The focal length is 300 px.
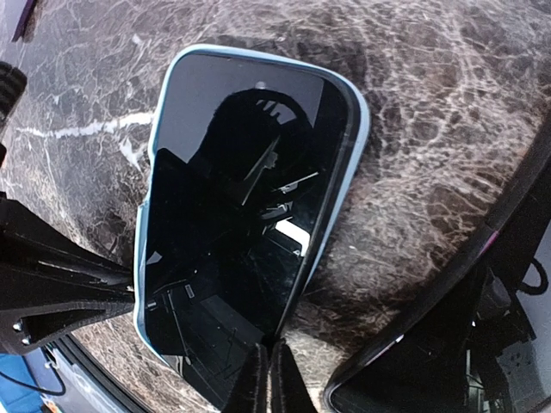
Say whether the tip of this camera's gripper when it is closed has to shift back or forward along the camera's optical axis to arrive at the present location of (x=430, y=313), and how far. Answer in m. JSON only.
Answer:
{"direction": "back", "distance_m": 0.018}

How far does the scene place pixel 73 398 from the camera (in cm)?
31.3

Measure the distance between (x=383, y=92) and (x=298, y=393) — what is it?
86mm

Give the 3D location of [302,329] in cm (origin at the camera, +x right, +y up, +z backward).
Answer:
(1.4, -4.8, -10.8)

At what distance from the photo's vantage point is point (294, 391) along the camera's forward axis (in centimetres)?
6.5

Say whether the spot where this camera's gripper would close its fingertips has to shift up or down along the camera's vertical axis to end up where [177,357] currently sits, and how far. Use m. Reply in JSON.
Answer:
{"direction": "down", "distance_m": 0.021}

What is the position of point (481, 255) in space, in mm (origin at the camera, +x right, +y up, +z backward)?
(59, -13, -66)

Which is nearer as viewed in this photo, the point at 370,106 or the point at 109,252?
the point at 370,106

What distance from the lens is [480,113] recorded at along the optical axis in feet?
0.22

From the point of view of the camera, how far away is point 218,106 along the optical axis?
9.1 centimetres

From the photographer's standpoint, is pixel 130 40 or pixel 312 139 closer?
pixel 312 139

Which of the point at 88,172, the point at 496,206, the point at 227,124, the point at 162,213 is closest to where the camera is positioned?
the point at 496,206

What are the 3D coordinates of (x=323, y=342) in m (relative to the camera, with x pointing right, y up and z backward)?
(0.022, -0.052, -0.105)

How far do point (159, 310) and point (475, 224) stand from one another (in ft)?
0.43

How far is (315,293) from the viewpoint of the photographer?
0.10 metres

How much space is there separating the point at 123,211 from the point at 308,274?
10.5 cm

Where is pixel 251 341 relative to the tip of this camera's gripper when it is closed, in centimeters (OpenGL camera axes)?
(-0.6, 0.3, -0.8)

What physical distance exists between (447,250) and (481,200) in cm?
1.9

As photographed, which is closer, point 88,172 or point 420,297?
point 420,297

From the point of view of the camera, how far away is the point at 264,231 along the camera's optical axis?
0.09 meters

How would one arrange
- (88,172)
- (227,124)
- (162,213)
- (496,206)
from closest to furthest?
(496,206) < (227,124) < (162,213) < (88,172)

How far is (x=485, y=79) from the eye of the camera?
0.208ft

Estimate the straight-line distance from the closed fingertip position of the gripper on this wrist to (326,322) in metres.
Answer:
0.03

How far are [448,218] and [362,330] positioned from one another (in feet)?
0.16

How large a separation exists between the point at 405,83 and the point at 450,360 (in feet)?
0.29

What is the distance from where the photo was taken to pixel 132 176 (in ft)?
0.44

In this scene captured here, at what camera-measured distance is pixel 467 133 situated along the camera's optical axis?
70mm
